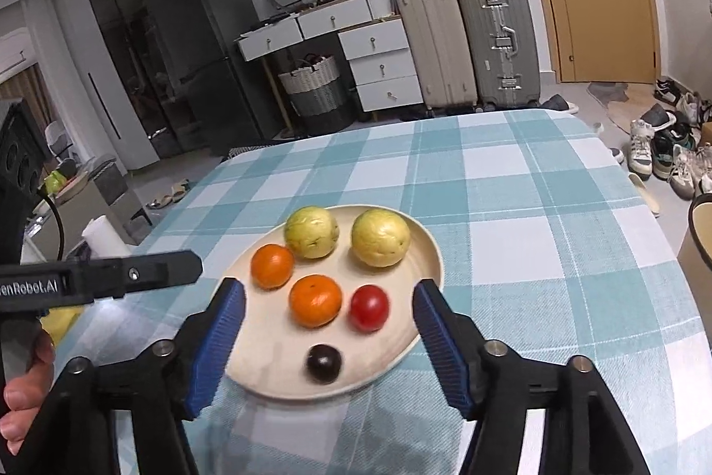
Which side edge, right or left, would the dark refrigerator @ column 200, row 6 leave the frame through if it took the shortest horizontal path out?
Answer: left
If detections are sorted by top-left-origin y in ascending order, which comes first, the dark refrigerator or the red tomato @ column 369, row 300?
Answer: the dark refrigerator
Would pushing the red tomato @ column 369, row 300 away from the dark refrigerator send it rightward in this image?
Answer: yes
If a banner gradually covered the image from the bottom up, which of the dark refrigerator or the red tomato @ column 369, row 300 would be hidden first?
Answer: the red tomato
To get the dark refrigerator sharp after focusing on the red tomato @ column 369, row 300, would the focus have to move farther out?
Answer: yes
